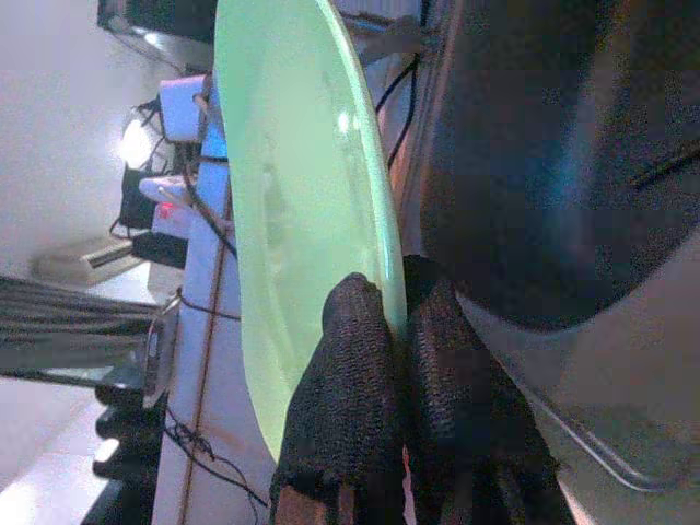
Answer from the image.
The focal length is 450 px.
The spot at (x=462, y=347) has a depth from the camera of 69 mm.
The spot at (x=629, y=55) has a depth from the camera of 410 mm.
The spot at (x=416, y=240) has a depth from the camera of 447 mm.
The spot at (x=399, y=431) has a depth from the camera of 63 mm.
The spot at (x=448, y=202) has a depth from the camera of 456 mm.
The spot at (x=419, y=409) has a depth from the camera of 65 mm.
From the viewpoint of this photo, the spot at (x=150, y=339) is 507 mm away.
